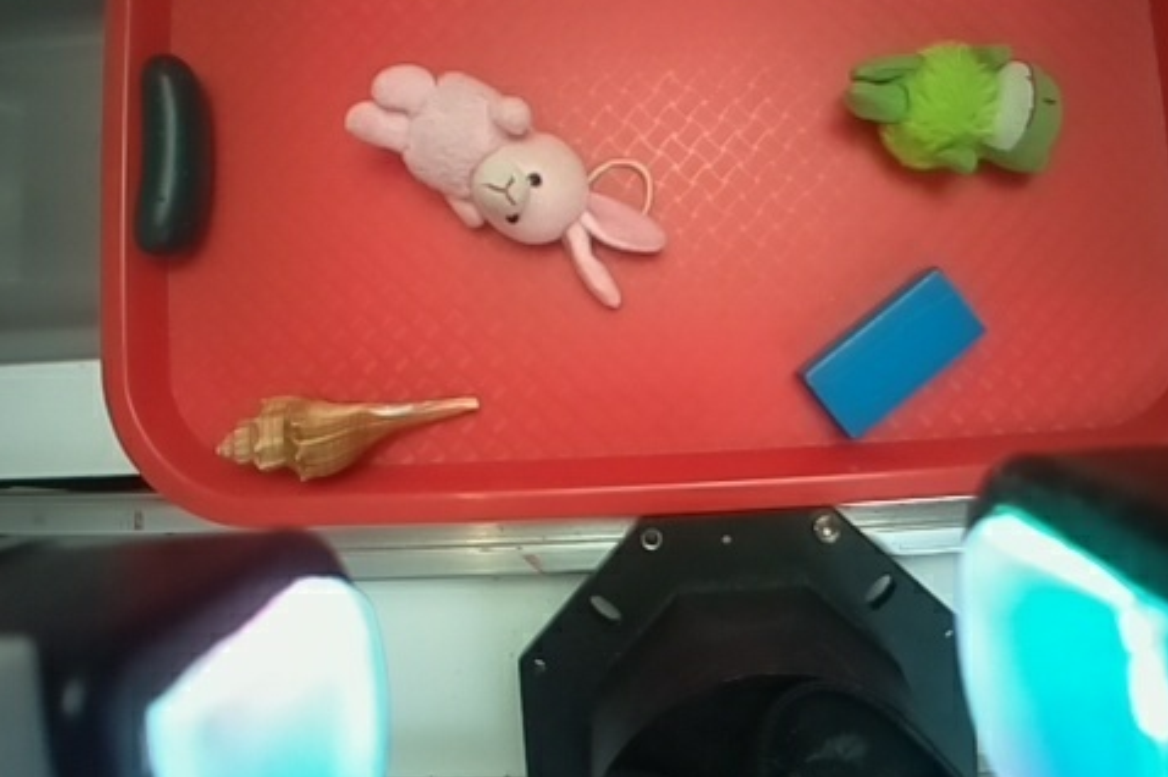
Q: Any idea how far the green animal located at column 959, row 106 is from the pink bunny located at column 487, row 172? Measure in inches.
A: 6.2
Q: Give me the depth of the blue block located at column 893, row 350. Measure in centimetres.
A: 28.4
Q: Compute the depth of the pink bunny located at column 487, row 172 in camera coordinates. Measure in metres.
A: 0.265
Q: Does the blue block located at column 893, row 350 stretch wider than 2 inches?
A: No
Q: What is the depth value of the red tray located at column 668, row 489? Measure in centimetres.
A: 28.3
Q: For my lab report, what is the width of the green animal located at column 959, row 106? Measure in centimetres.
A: 4.4
